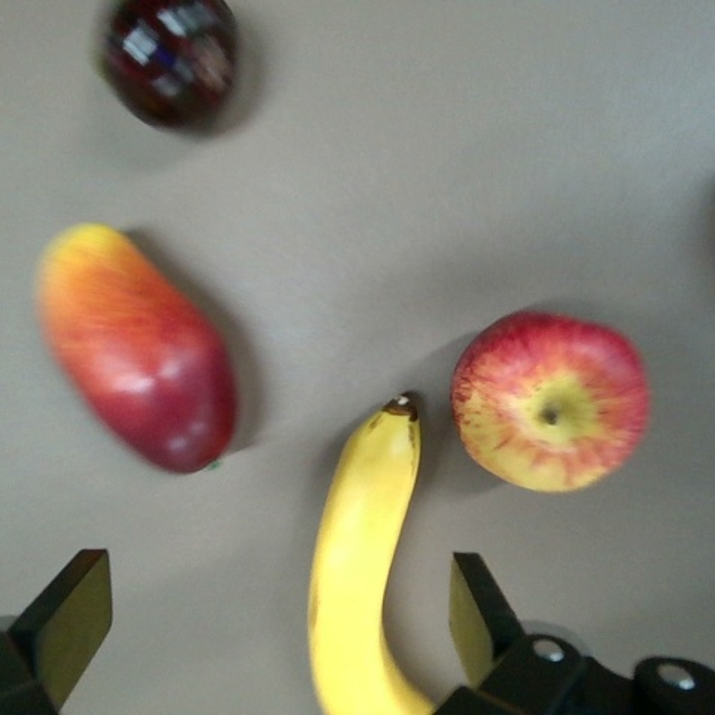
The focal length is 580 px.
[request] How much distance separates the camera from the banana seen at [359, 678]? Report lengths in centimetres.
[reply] 26.6 centimetres
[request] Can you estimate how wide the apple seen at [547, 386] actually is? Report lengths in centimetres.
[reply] 7.1 centimetres
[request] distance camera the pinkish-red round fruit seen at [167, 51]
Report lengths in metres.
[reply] 0.230 metres
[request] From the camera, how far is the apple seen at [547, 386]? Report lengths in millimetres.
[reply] 213 millimetres
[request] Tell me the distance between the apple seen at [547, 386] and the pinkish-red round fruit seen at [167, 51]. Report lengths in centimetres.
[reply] 19.8 centimetres
